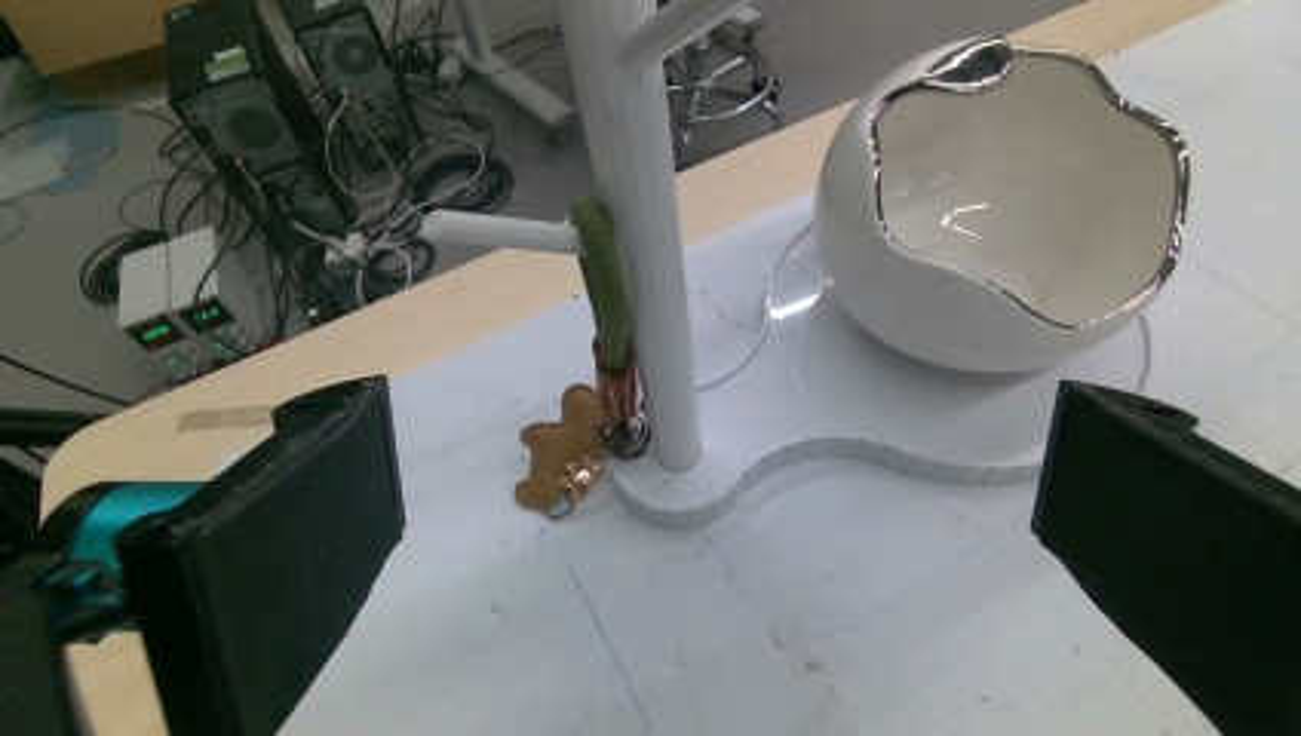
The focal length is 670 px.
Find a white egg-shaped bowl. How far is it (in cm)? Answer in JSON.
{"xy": [1001, 203], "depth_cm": 29.8}
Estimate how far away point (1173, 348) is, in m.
0.300
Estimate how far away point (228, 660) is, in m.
0.056
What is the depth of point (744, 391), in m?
0.295
